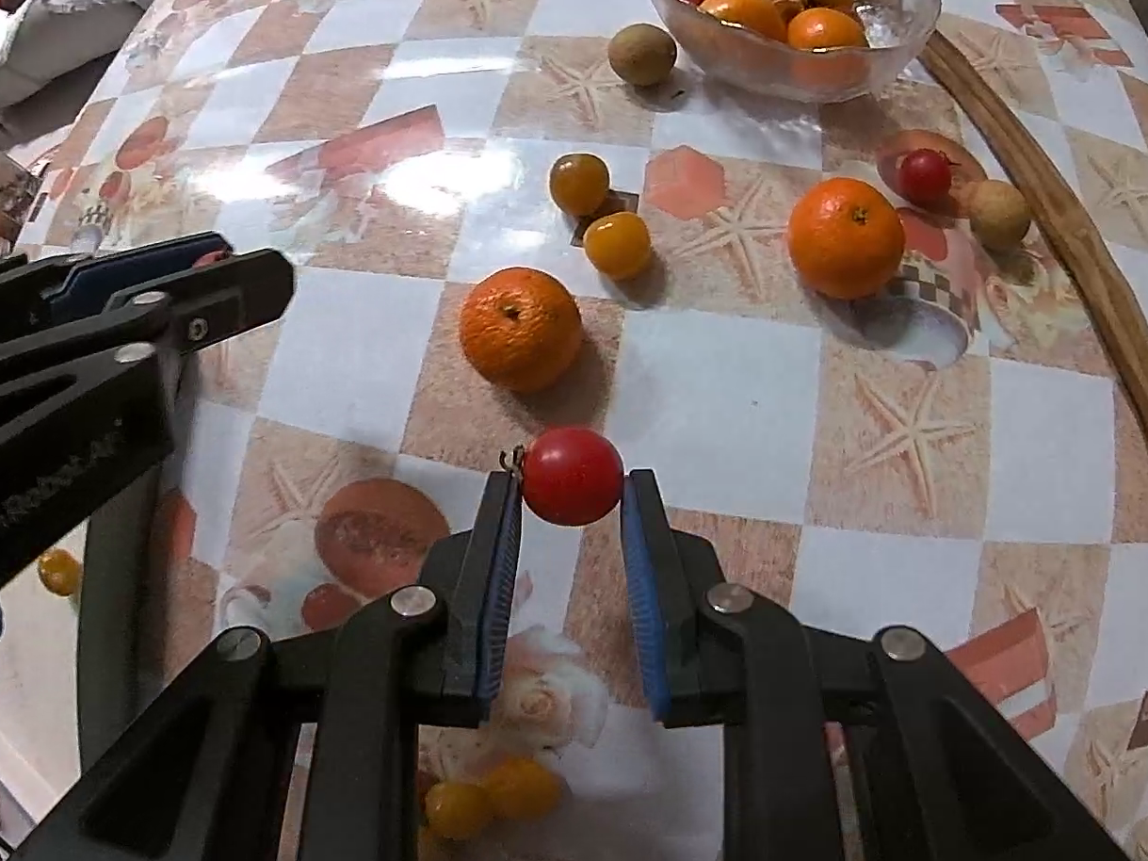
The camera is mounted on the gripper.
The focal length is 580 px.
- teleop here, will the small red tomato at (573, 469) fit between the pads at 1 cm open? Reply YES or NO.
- NO
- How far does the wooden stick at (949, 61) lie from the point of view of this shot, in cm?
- about 19 cm
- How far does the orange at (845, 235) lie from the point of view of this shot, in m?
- about 0.15 m
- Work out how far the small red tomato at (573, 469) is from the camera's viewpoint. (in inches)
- about 5 in
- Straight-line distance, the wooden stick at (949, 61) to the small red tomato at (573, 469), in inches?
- about 9 in
